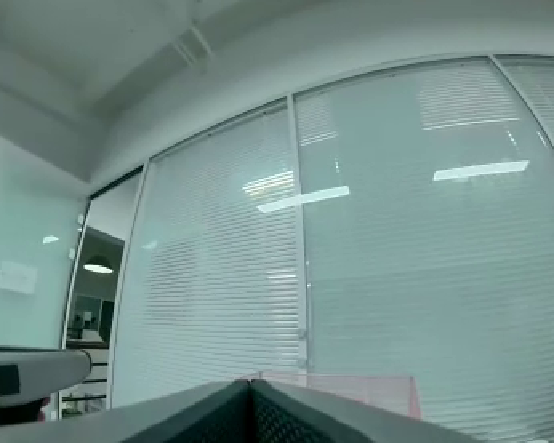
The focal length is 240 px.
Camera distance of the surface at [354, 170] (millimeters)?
939 millimeters.

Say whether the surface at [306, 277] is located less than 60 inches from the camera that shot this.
Yes.

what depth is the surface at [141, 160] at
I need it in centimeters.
161.2 centimeters.

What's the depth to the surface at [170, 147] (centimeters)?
152.9 centimeters.

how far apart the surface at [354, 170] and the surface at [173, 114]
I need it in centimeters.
144.3 centimeters.

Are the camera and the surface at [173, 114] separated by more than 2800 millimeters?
No.

